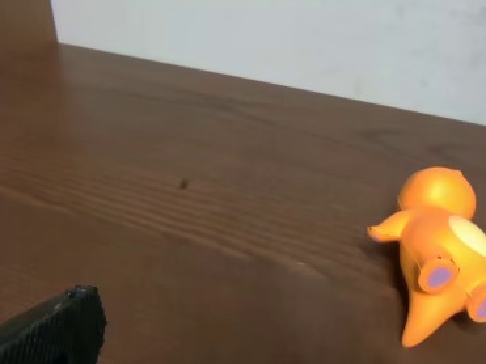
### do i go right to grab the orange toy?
yes

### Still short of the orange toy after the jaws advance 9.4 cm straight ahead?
yes

